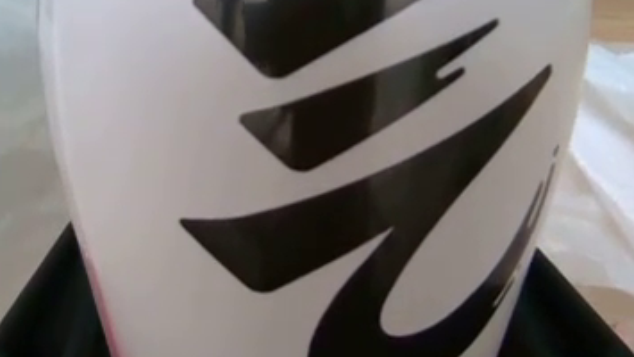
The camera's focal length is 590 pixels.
Input: From this vantage point, how far off is pixel (611, 106) in centimeters? Round it.
Output: around 16 centimeters
Input: Give me the depth of pixel (517, 249). Answer in centimeters. Round it.
Output: around 7 centimeters
Input: Find the distance between pixel (134, 93) and the camera. Answer in centimeters. Round it.
Output: around 6 centimeters
